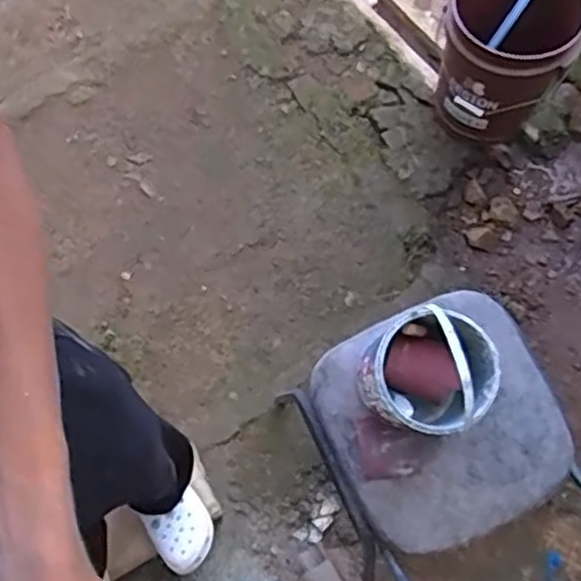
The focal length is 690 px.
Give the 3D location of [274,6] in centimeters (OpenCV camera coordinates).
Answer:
(-4.5, -82.5, 200.6)

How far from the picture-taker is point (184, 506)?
1.355 meters

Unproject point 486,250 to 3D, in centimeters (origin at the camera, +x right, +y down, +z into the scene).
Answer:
(50.8, -10.4, 181.5)

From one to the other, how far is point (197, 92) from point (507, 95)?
2.727 ft

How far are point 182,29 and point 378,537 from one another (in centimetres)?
149.0

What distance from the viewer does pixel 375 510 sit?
3.856 feet

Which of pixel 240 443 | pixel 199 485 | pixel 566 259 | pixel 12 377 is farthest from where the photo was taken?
pixel 566 259

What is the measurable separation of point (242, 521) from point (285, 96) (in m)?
1.117

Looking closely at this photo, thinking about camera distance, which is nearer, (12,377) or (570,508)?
(12,377)

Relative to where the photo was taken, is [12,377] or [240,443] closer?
[12,377]

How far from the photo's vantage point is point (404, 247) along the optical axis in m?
1.774

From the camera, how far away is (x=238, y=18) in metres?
1.994

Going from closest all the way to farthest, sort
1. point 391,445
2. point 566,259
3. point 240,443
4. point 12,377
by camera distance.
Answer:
point 12,377, point 391,445, point 240,443, point 566,259

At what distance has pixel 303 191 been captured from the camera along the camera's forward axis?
71.85 inches

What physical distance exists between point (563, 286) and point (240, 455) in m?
0.914

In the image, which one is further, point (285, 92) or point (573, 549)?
point (285, 92)

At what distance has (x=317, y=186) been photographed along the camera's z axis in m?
1.823

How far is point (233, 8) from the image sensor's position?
1.999m

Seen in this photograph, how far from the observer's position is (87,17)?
6.560 feet

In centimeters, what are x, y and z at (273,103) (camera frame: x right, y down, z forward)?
(-4.8, -51.7, 191.1)

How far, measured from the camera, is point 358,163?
6.053ft

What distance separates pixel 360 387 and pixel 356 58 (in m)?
1.110

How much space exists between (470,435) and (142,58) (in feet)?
4.576
